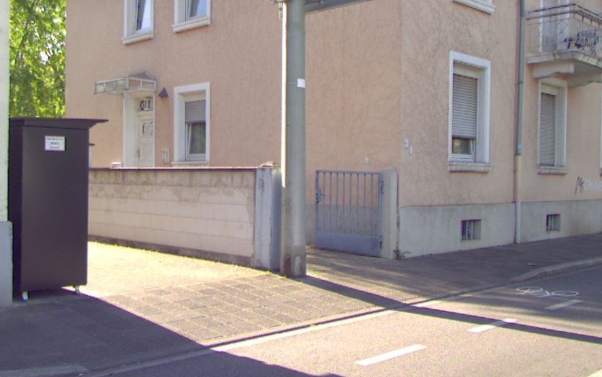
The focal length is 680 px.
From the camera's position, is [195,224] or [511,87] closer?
[195,224]

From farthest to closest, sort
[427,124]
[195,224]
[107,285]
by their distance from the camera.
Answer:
[427,124], [195,224], [107,285]

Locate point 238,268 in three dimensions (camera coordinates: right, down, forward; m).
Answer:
(-0.90, 1.10, 9.63)

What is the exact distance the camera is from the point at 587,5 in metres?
16.0

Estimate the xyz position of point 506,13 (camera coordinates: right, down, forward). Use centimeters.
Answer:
(431, -364, 1556)

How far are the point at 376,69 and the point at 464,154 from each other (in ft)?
10.2

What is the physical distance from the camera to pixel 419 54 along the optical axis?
42.6 ft

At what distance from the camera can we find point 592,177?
19.7 meters

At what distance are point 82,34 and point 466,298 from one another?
14462 mm

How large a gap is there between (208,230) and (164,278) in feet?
7.64

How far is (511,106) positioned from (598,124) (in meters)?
5.22

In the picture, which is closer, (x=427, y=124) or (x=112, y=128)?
(x=427, y=124)

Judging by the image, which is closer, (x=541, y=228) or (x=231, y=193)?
(x=231, y=193)

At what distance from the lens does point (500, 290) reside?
10041 mm

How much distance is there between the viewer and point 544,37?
17006 mm

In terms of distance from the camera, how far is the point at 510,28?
15761 millimetres

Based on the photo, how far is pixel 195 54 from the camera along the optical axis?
634 inches

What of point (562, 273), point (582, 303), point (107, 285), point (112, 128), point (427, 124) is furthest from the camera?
point (112, 128)

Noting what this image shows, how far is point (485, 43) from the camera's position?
48.8 feet

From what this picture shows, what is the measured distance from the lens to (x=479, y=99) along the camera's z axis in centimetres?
1515

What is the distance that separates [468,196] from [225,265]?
6459 mm

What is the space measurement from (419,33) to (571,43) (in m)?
4.73

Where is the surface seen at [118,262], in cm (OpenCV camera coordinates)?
(-274, 108, 991)
